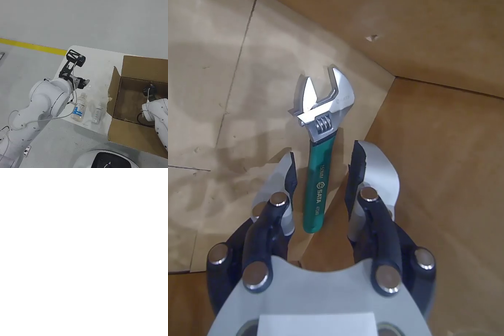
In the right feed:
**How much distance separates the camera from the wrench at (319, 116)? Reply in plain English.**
The z-distance from the camera to the wrench at (319, 116) is 4.5 inches.

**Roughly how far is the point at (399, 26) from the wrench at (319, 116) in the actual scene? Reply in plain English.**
The segment joining the point at (399, 26) and the wrench at (319, 116) has a length of 2.6 inches.

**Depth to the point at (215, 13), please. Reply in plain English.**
The point at (215, 13) is at a depth of 2.8 inches.

